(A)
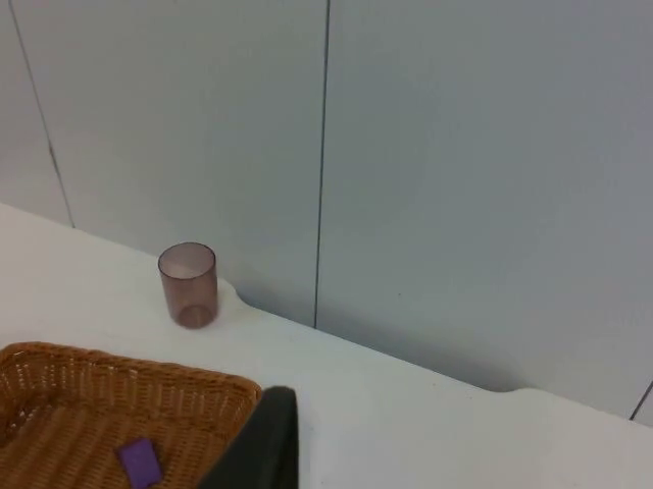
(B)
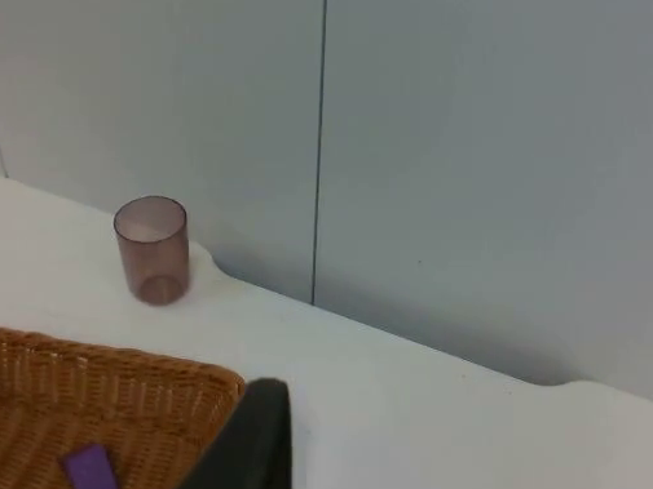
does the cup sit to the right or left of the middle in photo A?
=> left
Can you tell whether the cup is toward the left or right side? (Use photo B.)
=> left
